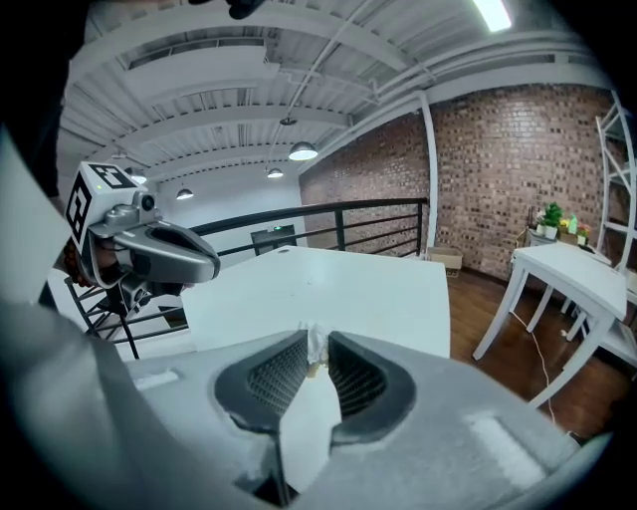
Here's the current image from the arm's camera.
Point (387,215) or the point near (315,347): which one is nearer the camera?
=> the point near (315,347)
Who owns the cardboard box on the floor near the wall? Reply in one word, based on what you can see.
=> Unknown
For this photo, is point (338,312) or point (303,213) closer to the camera?
=> Point (338,312) is closer.
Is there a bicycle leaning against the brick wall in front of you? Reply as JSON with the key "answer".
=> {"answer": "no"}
How far off is point (213,136) from whoever took this picture?
=> Maybe 2.40 meters.
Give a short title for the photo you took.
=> Gripper facing a white table
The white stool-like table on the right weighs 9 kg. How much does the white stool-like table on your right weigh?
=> The white stool-like table on the right weighs 9 kg.
